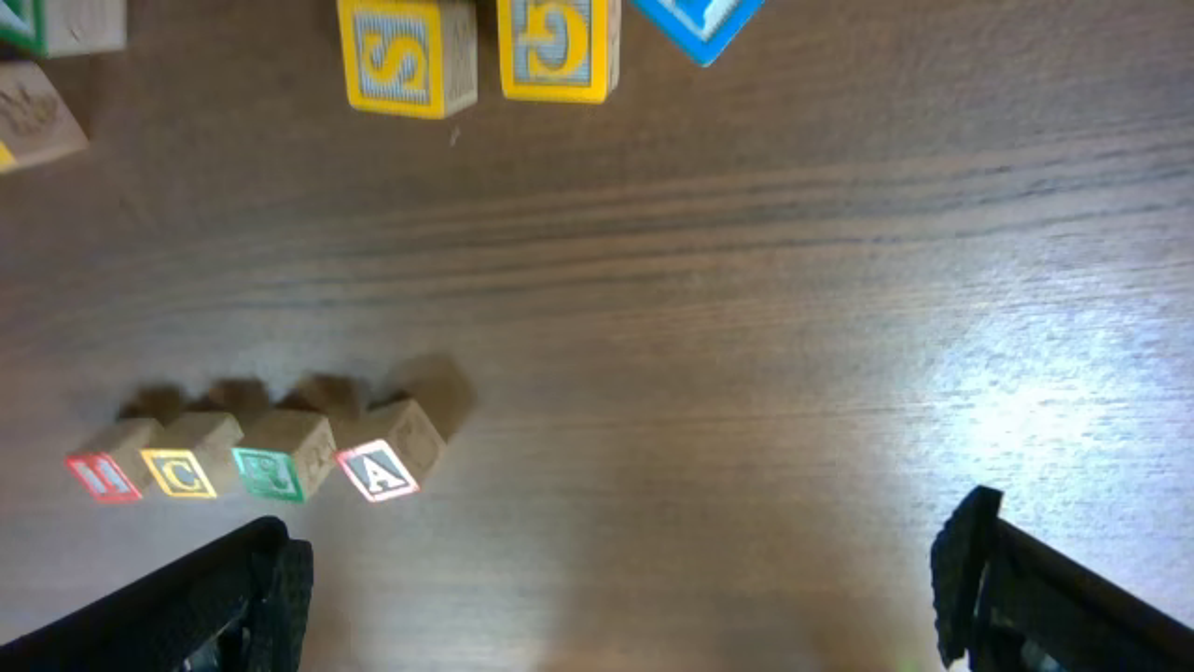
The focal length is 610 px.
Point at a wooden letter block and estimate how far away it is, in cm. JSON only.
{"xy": [387, 460], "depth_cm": 25.7}
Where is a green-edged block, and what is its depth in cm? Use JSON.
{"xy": [263, 465], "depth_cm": 27.1}
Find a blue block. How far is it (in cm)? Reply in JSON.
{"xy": [715, 27], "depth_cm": 15.7}
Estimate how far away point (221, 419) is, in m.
0.296
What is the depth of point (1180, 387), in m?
0.215
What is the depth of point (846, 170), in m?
0.198
